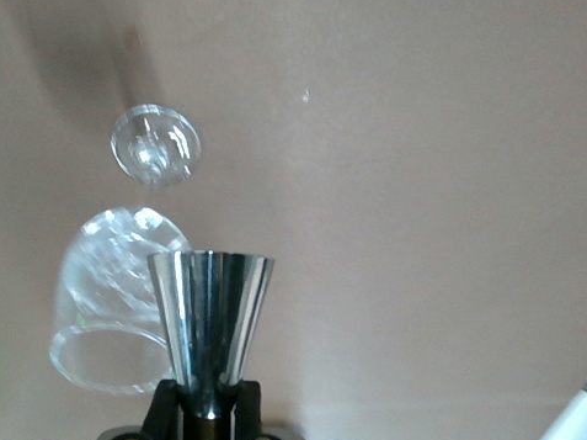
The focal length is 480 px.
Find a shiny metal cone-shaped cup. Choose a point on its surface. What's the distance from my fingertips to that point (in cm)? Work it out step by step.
Where the fingertips would meet: pixel (207, 427), depth ≈ 16.4 cm
Shiny metal cone-shaped cup: pixel (211, 291), depth ≈ 13.9 cm
Forward = object depth − fingertip depth = 13.9 − 16.4 = -2.5 cm
Right of the fingertips ≈ 0.3 cm
Down from the fingertips ≈ -4.9 cm
Distance = √(forward² + right² + down²) = √((-2.5)² + 0.3² + (-4.9)²) = 5.5 cm
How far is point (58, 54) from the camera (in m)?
0.326
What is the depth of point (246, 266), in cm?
14.1
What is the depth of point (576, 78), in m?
0.343
